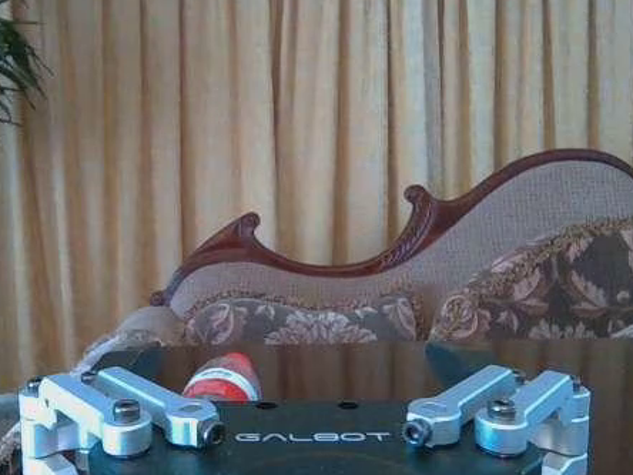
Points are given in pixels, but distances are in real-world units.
So how far is the spot at pixel (334, 238) from the spot at pixel (388, 100)? No need to be exact. Say it as you would aloud. sixty-three centimetres
Seen from the camera, which is farther off, the spot at pixel (10, 160) or the spot at pixel (488, 179)? the spot at pixel (10, 160)
The spot at pixel (531, 281) and the spot at pixel (388, 100): which one is nearer to the camera? the spot at pixel (531, 281)
Based on this photo, what's the distance between the spot at pixel (10, 160) and the spot at pixel (488, 179)? No need to be exact. Say it as you would aloud. one hundred ninety centimetres
Is the spot at pixel (334, 238) more than 600 centimetres from where the picture was taken? Reply YES or NO. NO
What's the as-the-crow-flies distance from the spot at pixel (531, 281) to the spot at pixel (548, 22)? No need to be exact. Say it as you would aloud. one hundred thirty-four centimetres
